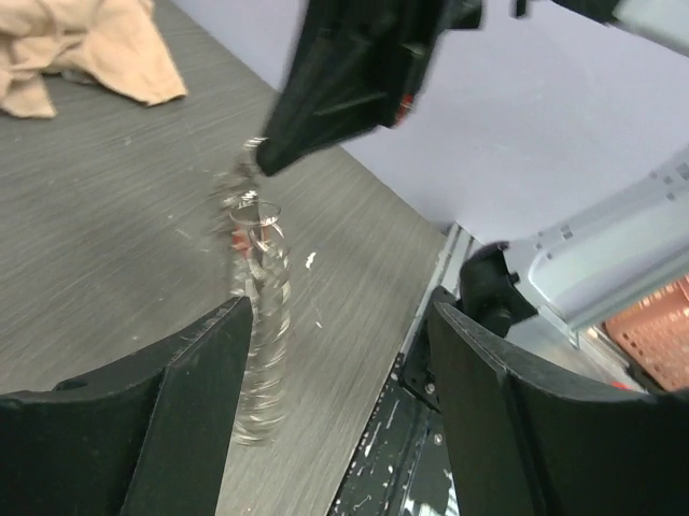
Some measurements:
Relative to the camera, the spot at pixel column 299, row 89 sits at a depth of 20.4 cm.
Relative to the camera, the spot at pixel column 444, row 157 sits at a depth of 74.0 cm.
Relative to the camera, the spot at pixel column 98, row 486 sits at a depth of 6.2 cm.
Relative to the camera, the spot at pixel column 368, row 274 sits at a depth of 56.4 cm.
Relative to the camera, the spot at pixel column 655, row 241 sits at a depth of 37.3 cm.
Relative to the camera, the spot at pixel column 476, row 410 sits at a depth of 9.5 cm.
